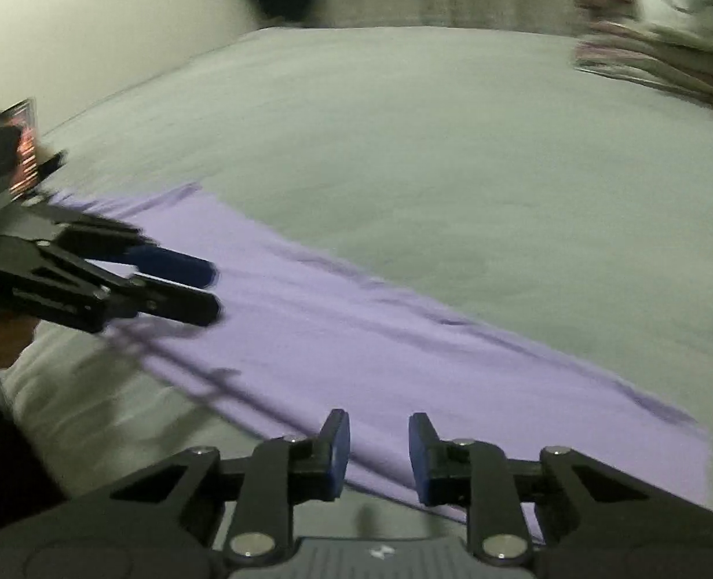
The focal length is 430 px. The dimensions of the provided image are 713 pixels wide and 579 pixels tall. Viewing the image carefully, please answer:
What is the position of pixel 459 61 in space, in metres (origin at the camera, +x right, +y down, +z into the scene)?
(0.210, -0.488, 0.810)

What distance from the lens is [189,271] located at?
9.90 inches

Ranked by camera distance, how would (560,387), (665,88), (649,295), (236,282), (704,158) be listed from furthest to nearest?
1. (665,88)
2. (704,158)
3. (236,282)
4. (649,295)
5. (560,387)

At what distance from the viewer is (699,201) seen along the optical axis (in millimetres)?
317

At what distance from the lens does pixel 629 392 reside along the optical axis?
0.188 metres

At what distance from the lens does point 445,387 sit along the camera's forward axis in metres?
0.205

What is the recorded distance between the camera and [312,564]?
0.162 feet

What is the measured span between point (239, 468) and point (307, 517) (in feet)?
0.356

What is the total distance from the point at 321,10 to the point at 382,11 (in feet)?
1.367

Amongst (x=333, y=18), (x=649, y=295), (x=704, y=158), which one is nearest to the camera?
(x=649, y=295)

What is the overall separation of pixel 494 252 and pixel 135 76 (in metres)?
2.213

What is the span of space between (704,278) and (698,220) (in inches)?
3.66

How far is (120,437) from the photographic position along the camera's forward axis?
0.689 feet

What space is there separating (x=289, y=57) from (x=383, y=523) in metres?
1.187

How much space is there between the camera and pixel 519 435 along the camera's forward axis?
6.93 inches

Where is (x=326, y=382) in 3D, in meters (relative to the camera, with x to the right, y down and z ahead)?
(-0.015, 0.048, 0.220)

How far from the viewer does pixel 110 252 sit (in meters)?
0.214

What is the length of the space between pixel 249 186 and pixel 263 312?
0.209 m

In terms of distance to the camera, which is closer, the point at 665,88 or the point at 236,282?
the point at 236,282

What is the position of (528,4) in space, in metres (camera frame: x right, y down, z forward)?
(0.887, -1.544, 1.810)

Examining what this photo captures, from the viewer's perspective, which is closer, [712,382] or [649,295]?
[712,382]

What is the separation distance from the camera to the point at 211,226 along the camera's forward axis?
0.369 m

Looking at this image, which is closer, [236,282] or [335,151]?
[236,282]
